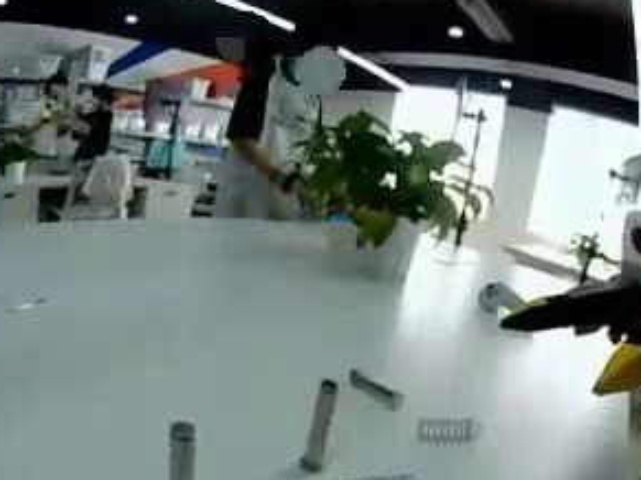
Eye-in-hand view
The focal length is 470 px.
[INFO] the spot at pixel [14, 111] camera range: 351 cm.
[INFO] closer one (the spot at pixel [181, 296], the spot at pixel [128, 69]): The spot at pixel [181, 296].
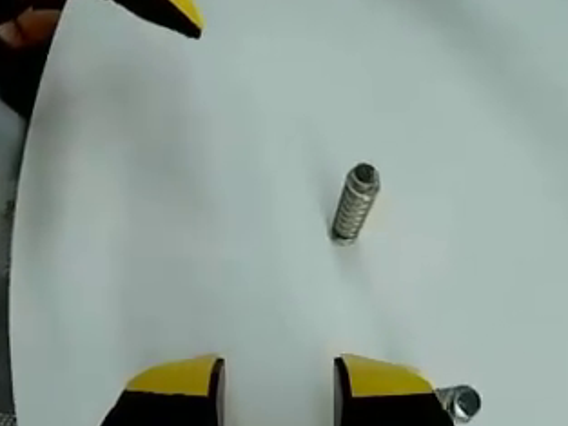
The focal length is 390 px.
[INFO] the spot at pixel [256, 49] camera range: 29 cm.
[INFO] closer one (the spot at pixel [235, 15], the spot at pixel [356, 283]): The spot at pixel [356, 283].
